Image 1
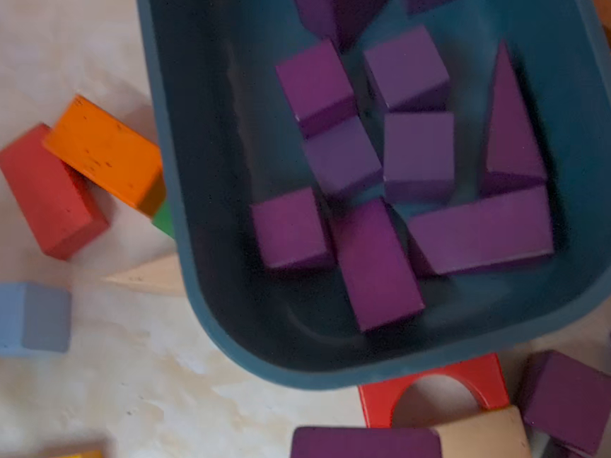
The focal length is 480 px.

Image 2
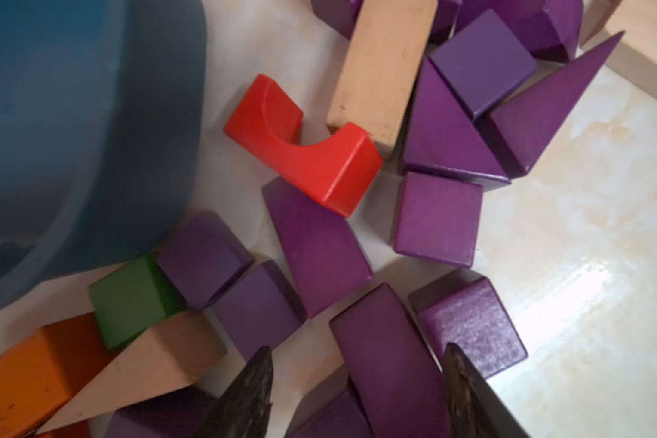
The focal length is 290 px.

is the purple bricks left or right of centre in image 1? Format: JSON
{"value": "right"}
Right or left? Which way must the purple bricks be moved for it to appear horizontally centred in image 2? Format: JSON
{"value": "left"}
